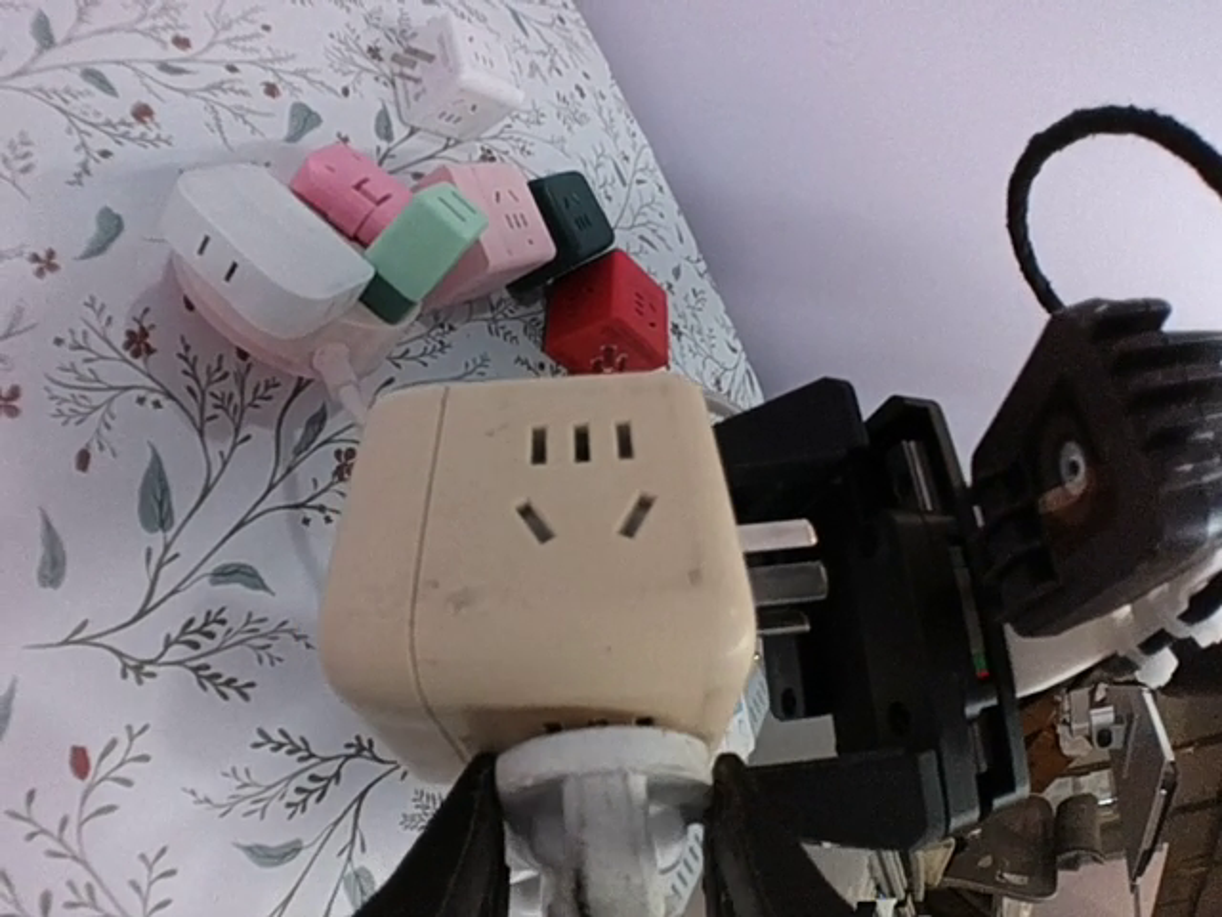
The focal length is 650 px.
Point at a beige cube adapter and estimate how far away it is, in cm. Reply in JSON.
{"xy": [537, 577], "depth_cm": 8.2}
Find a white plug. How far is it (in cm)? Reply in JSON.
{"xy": [455, 81], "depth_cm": 31.8}
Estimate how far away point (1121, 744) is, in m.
0.62
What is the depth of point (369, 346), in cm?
23.1
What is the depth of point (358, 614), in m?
0.08
